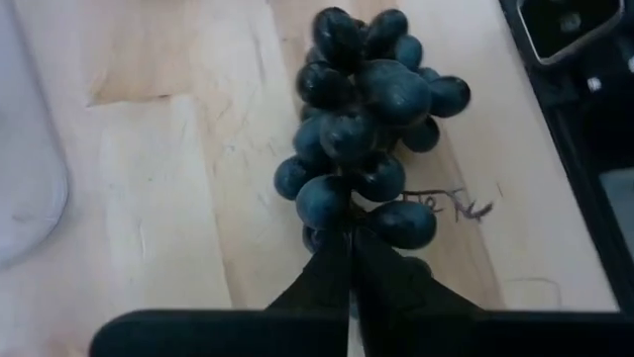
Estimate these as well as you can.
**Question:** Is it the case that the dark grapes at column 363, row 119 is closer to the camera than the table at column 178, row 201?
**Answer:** Yep

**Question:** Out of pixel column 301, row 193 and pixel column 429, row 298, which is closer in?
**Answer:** Pixel column 429, row 298

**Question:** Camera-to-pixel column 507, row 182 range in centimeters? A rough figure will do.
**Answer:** 17 centimetres

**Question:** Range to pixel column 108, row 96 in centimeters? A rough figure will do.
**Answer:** 15 centimetres

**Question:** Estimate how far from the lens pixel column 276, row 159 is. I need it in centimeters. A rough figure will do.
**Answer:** 15 centimetres

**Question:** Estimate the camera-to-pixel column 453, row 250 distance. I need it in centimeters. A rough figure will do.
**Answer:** 16 centimetres

